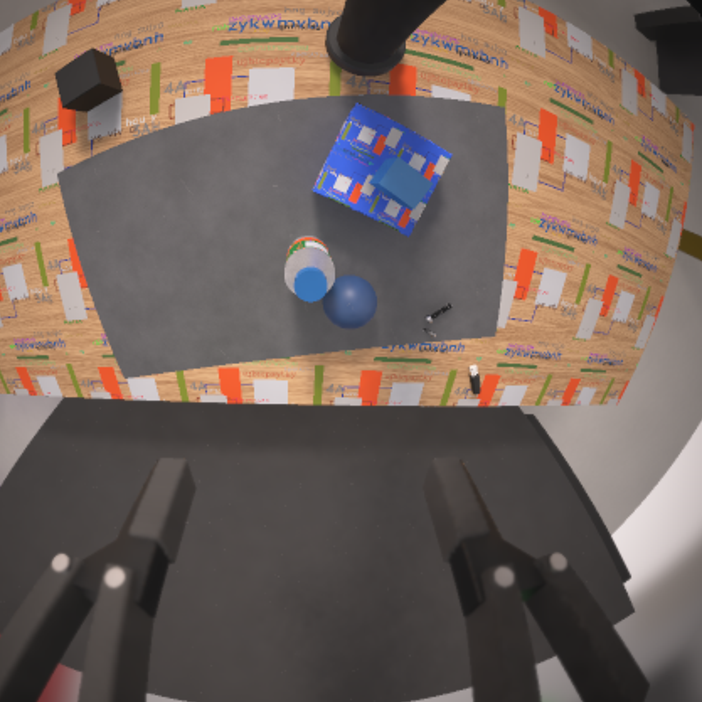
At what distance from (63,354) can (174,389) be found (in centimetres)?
21.5

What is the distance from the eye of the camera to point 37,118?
0.233 meters

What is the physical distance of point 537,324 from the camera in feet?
1.636

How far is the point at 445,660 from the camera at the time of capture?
14.84 inches

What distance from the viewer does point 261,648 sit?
0.370 m

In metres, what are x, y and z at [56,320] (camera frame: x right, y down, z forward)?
(-0.456, -0.062, 0.381)

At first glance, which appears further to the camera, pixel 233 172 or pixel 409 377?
pixel 409 377

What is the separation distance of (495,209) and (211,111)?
375 millimetres

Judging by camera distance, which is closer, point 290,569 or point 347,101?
point 347,101

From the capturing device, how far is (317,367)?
48.8 cm

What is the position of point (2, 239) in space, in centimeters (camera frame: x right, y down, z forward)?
(-52.4, -19.8, 29.6)

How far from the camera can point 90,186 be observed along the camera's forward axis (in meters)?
0.307

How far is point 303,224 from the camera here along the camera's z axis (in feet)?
1.271

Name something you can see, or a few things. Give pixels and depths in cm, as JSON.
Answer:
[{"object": "ball", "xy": [351, 302], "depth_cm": 37.6}, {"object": "block", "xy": [401, 182], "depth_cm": 28.5}, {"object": "plug", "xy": [475, 379], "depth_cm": 51.8}, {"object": "box", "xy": [367, 157], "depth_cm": 31.2}, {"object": "bottle", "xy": [310, 276], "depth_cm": 29.1}]

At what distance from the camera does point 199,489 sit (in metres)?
0.642

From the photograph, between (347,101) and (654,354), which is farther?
(654,354)

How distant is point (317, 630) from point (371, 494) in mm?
331

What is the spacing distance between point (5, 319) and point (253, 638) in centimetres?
69.8
